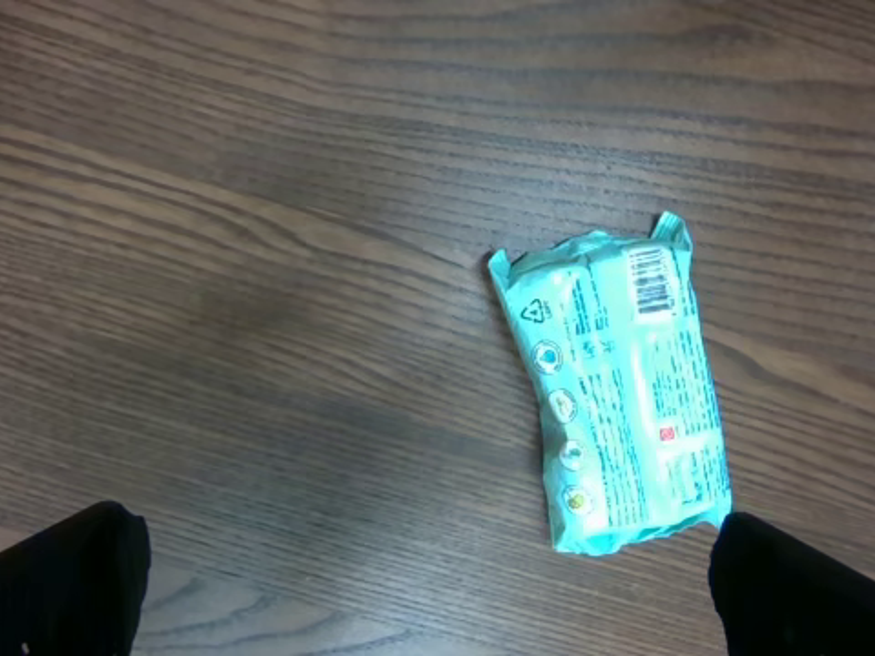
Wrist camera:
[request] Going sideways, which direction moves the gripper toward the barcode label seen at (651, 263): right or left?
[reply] Right
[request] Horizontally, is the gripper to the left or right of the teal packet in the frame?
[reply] Left
